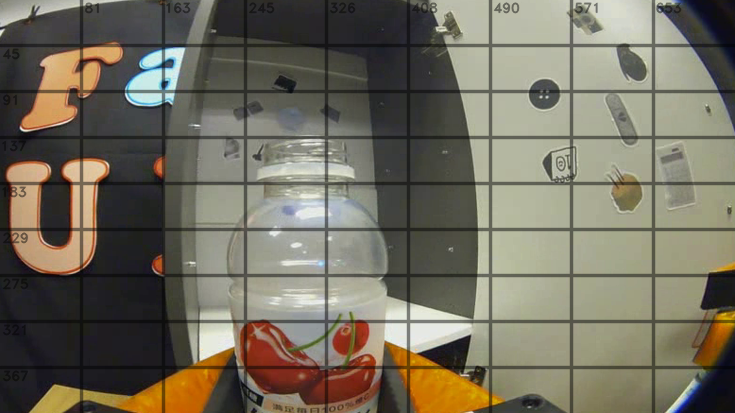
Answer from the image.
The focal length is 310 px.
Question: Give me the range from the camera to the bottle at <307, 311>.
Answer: 8.8 cm.

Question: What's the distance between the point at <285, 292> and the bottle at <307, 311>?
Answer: 1.0 cm.

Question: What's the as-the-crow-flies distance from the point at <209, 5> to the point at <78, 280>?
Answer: 67.5 cm.

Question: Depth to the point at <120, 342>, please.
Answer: 45.8 cm.

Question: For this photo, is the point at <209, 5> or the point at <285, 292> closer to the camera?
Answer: The point at <285, 292>.

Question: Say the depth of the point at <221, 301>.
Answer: 47.7 cm.

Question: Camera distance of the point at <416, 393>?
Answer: 9.2 cm.

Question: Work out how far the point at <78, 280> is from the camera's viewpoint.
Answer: 42.8 cm.

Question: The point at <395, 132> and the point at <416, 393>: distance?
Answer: 54.2 cm.

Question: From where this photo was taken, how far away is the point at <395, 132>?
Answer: 57.8 cm.

